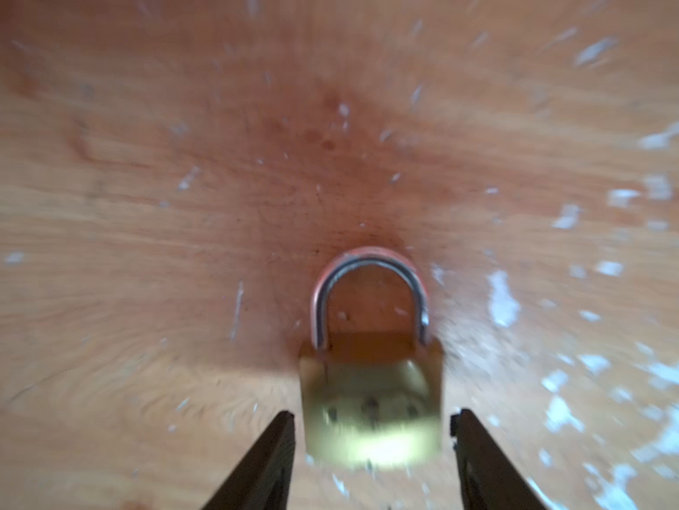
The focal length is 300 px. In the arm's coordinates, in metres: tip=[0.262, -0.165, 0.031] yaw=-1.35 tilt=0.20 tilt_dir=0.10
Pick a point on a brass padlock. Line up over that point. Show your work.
Brass padlock: at (369, 375)
Where the gripper would land: (368, 424)
Error right in the picture: about 0.000 m
Error up in the picture: about 0.015 m
Picture right, in the arm's axes = (cos(yaw), sin(yaw)) = (cos(-1.35), sin(-1.35)) = (0.219, -0.976)
Picture up, in the arm's axes = (-sin(yaw), cos(yaw)) = (0.976, 0.219)
Move = error right * picture right + error up * picture up = 0.000 * (0.219, -0.976) + 0.015 * (0.976, 0.219) = (0.015, 0.003) m
New position = tip + move = (0.262, -0.165) + (0.015, 0.003) = (0.277, -0.162) m
Length of the move = sqrt(0.015^2 + 0.003^2) = 0.015 m
Lined up to begin with (within 0.02 m)? 0.015 < 0.02, so yes
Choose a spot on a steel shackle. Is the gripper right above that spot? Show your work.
Steel shackle: at (366, 256)
Where the gripper would land: (368, 424)
Error right in the picture: about 0.001 m
Error up in the picture: about 0.048 m
Picture right, in the arm's axes = (cos(yaw), sin(yaw)) = (cos(-1.35), sin(-1.35)) = (0.219, -0.976)
Picture up, in the arm's axes = (-sin(yaw), cos(yaw)) = (0.976, 0.219)
Move = error right * picture right + error up * picture up = 0.001 * (0.219, -0.976) + 0.048 * (0.976, 0.219) = (0.047, 0.010) m
New position = tip + move = (0.262, -0.165) + (0.047, 0.010) = (0.309, -0.155) m
Length of the move = sqrt(0.047^2 + 0.010^2) = 0.048 m
Lined up (within 0.02 m)? 0.048 >= 0.02, so no
